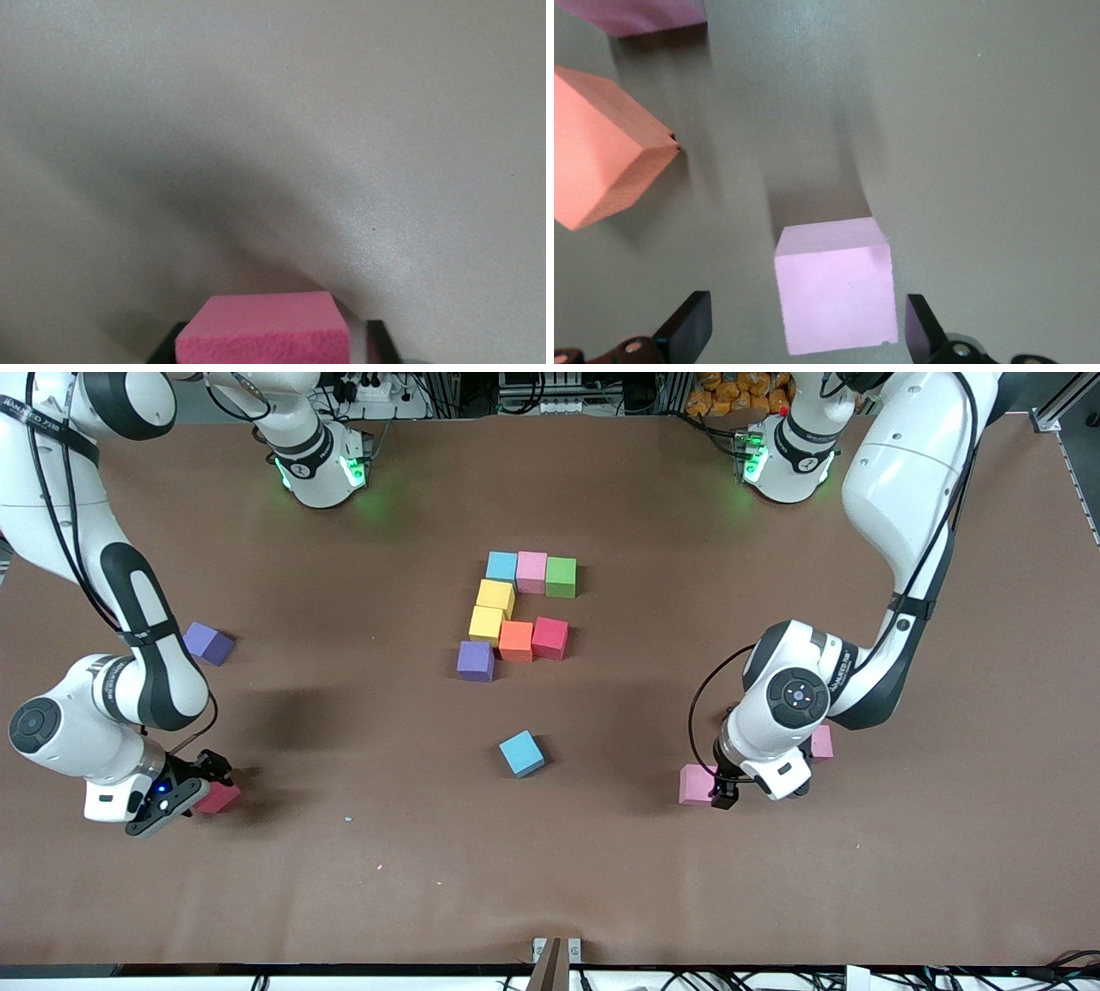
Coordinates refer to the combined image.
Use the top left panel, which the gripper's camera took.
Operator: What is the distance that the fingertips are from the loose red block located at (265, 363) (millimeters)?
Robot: The loose red block located at (265, 363) lies roughly 44 mm from the fingertips.
